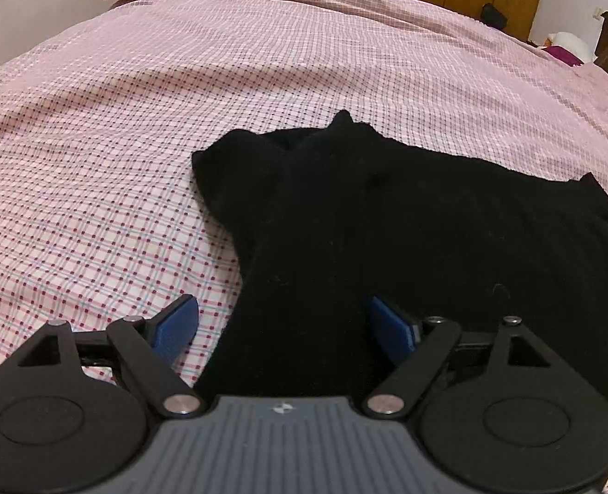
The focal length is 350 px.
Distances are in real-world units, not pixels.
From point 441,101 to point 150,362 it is 41 cm.
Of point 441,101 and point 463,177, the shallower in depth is point 463,177.
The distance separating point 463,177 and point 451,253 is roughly 9 cm.
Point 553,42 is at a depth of 152 cm.
